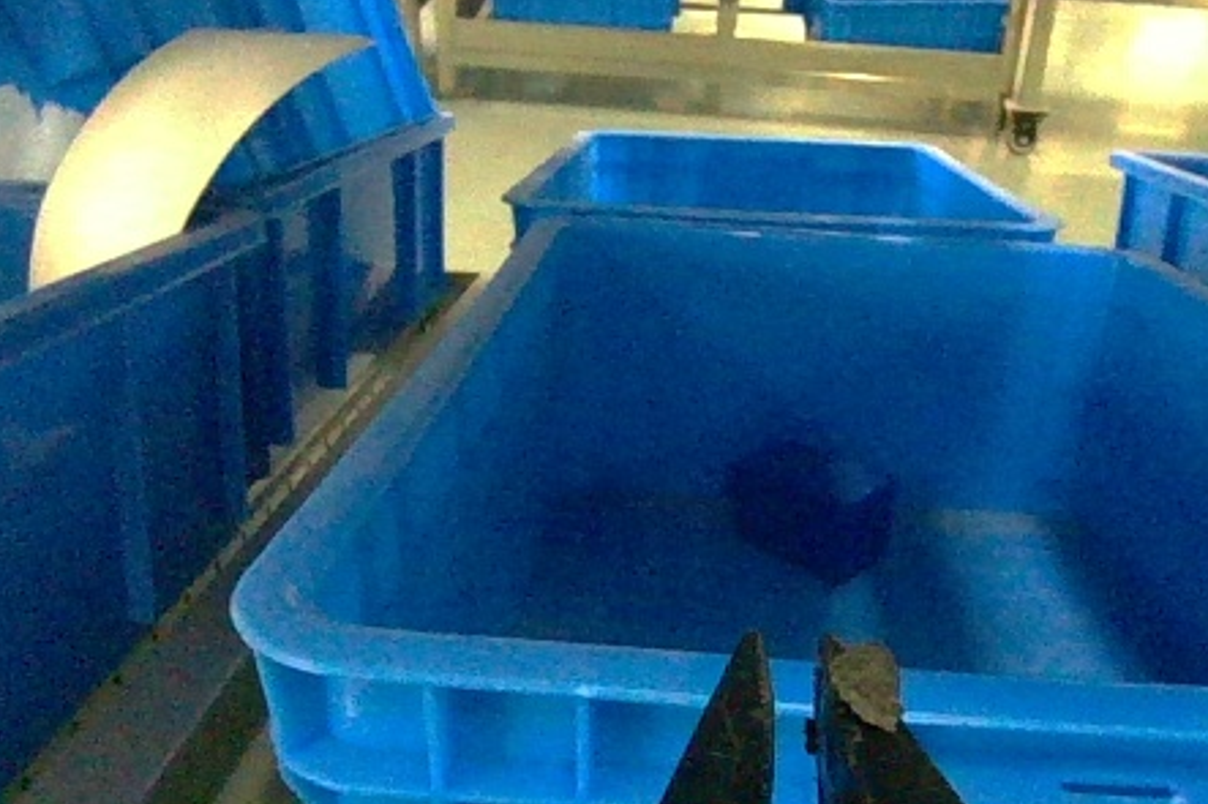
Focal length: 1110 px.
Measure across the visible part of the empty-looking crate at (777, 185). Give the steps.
Physical size ~ 32.0 cm
Opposite edges: (525, 181), (999, 189)
Size in pixels = sqrt((999 - 525)**2 + (189 - 181)**2) = 474 px
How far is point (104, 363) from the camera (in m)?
0.418
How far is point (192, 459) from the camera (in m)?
0.506
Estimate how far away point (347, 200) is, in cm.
73.4
